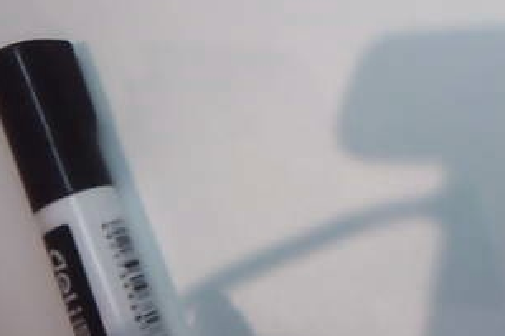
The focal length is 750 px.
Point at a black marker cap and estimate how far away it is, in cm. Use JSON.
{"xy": [33, 76], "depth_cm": 13.8}
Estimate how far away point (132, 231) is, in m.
0.14
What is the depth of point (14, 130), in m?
0.14
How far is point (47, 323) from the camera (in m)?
0.14
